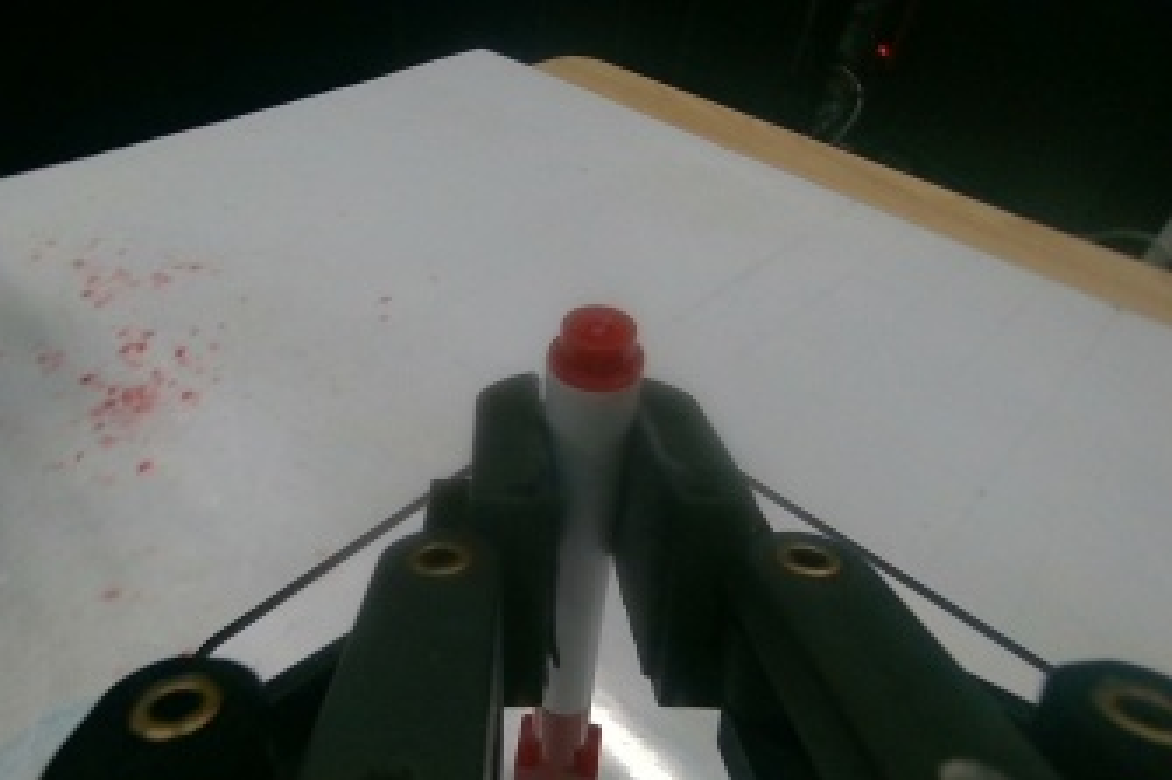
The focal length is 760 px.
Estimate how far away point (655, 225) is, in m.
0.347
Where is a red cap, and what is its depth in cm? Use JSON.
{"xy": [592, 351], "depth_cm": 8.8}
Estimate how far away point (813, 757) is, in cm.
5.8
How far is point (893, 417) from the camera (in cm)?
25.9
